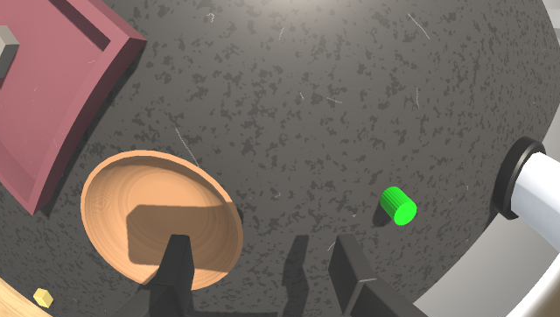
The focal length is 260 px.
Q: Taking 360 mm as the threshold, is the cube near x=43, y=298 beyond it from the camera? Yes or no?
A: No.
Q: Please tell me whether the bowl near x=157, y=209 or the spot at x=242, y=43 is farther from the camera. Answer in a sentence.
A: The bowl near x=157, y=209 is the farther one.
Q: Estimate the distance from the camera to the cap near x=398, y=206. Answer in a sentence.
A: Its depth is about 160 mm.
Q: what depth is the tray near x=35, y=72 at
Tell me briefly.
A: About 111 mm.
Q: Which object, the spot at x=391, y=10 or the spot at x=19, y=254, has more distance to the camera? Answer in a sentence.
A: My answer is the spot at x=19, y=254.
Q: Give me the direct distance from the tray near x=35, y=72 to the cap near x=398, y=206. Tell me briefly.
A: roughly 265 mm
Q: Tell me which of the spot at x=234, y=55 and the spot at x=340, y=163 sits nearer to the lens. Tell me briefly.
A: The spot at x=234, y=55, I think.
